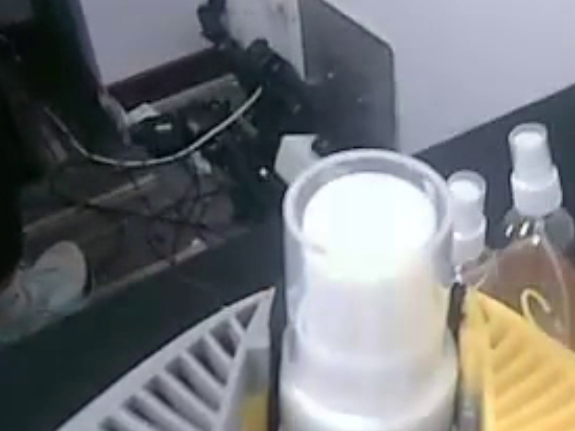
The camera is separated from the spot at pixel <452, 86> by 1.28 m.
The camera is separated from the spot at pixel <1, 293> by 1.49 m.
The camera is separated from the spot at pixel <90, 239> by 1.79 m.
The camera is separated from the spot at pixel <394, 413> by 0.12 m.
The camera is separated from the spot at pixel <17, 15> by 1.94 m.
The camera is separated from the spot at pixel <205, 63> by 2.06 m.
From the viewpoint of this photo, the spot at pixel <130, 15> is 1.98 m away.
Going straight from the spot at pixel <394, 413> to the spot at pixel <205, 63> covers 1.98 m.
